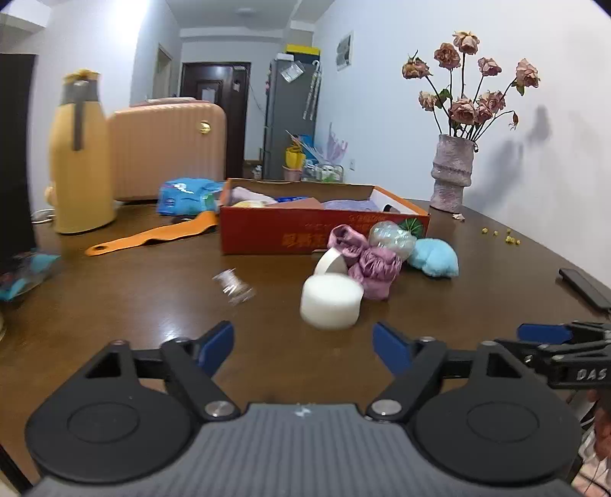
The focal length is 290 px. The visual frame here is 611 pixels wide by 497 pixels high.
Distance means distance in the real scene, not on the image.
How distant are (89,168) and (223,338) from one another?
48.0cm

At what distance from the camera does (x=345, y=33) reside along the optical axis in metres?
1.99

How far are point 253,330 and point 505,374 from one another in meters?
0.22

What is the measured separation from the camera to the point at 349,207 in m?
0.56

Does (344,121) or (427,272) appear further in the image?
(344,121)

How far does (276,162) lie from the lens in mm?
3117

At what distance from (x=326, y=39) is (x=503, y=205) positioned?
2.84 m

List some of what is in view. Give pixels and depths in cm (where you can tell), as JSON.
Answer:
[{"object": "small clear plastic wrapper", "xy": [233, 286]}, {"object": "crumpled mauve satin scrunchie", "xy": [369, 264], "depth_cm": 33.0}, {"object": "brown wooden desk", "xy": [115, 306], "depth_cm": 25.2}, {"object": "open orange cardboard box", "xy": [267, 237], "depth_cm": 39.0}, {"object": "white cylindrical foam sponge", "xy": [331, 301], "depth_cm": 25.5}, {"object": "clear crinkled plastic-wrapped ball", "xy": [391, 238]}]

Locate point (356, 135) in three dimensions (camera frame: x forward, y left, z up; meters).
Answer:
(1.983, -0.391, 0.897)

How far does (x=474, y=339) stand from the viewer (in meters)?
0.26

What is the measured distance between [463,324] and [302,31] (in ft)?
13.42

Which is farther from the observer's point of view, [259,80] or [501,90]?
[259,80]

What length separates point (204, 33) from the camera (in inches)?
130.51

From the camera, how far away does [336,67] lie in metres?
2.26

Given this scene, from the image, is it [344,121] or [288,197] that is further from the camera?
[344,121]

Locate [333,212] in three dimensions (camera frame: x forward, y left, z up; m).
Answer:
(0.390, -0.039, 0.059)

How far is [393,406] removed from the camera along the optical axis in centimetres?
5.9

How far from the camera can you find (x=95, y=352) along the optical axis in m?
0.19
